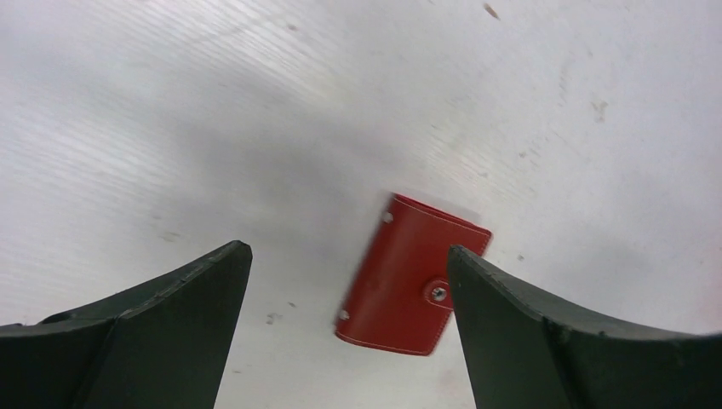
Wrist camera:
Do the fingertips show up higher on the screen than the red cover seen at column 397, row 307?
Yes.

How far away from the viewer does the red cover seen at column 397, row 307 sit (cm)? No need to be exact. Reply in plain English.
Estimated at 25 cm.

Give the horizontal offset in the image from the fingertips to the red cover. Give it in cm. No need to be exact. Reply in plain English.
About 3 cm to the right.

